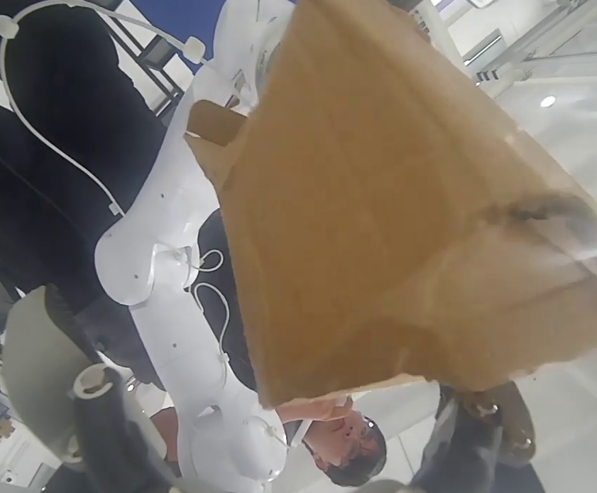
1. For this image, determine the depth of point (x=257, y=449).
roughly 40.2 cm
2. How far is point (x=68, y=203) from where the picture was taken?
roughly 59.5 cm
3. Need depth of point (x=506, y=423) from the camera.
roughly 7.8 cm
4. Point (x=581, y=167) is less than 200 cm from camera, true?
no
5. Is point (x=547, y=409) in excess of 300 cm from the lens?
yes
